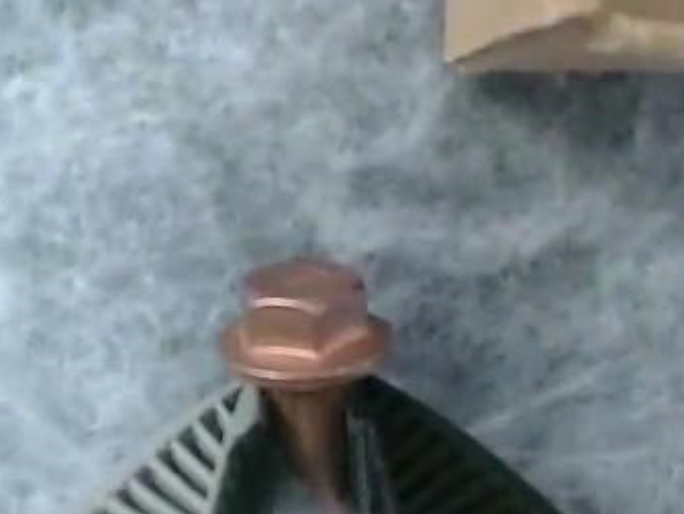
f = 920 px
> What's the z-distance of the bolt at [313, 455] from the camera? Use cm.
I'd say 11.9cm.
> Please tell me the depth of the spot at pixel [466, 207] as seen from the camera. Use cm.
The camera is 12.8cm from the spot at pixel [466, 207].
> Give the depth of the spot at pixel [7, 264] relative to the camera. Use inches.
About 4.8in from the camera.
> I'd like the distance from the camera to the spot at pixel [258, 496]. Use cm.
Somewhere near 10.9cm.
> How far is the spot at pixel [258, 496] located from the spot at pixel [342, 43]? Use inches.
That's roughly 2.4in.
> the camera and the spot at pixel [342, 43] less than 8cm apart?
nope
